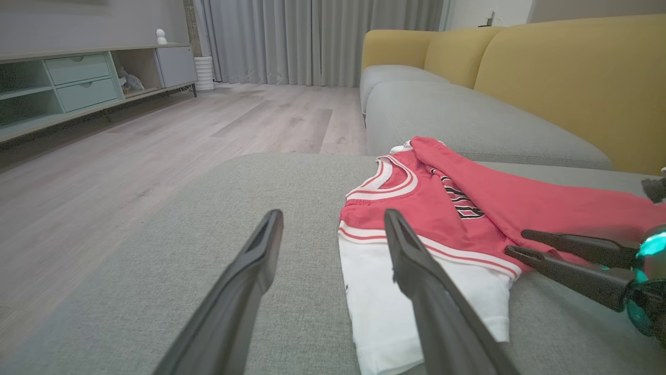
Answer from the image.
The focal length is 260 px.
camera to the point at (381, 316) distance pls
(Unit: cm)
The depth is 17.8 cm.
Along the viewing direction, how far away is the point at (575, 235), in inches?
8.6 in.
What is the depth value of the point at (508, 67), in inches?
45.0 in from the camera.
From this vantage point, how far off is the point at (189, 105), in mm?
That's 2271 mm.
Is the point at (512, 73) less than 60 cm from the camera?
Nope.
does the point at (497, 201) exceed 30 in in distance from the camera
Nope.
